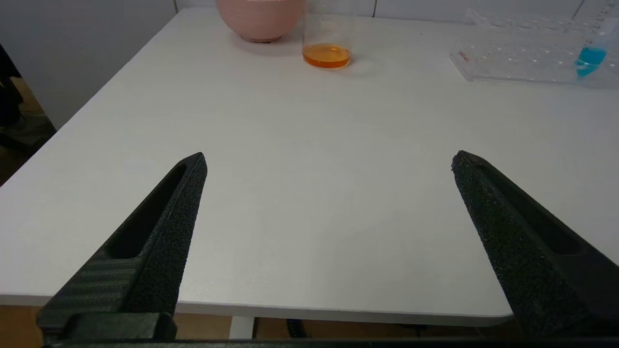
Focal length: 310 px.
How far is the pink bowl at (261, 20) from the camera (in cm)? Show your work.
Physical size ~ 11.3 cm
Edges: (224, 21), (297, 21)
Apparent size = 297 - 224 = 73 px
Depth = focal length * physical size / apparent size = 310 * 11.3 / 73 = 48.0 cm
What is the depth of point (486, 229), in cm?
9.9
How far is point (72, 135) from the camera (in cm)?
32.7
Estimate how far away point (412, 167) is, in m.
0.314
